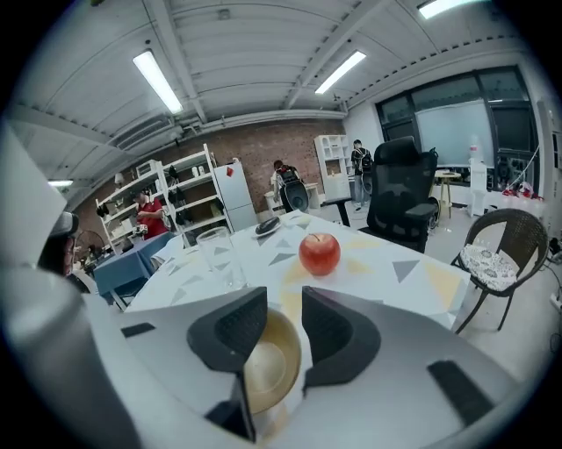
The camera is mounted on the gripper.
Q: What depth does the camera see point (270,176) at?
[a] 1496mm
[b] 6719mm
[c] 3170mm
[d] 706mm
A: [c] 3170mm
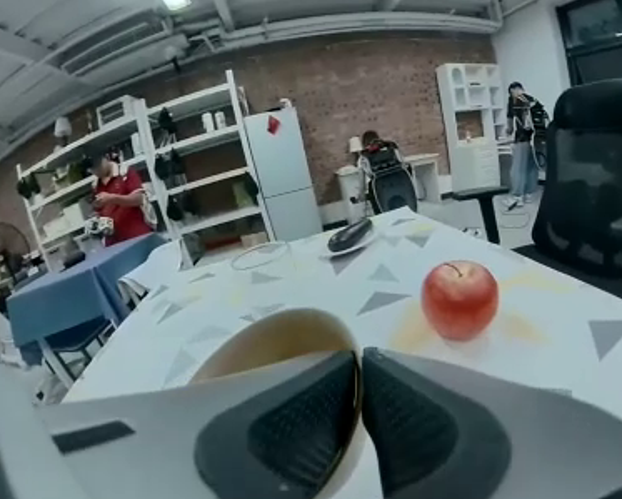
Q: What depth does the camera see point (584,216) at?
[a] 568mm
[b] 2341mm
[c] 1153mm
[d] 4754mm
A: [a] 568mm
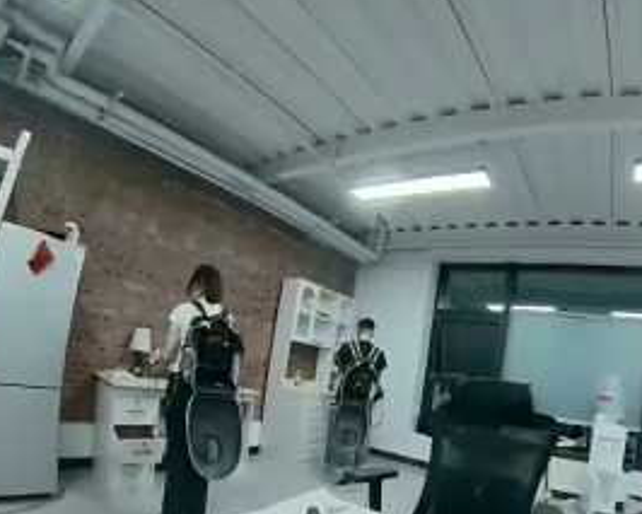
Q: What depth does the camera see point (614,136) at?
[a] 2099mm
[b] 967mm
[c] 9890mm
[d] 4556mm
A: [a] 2099mm
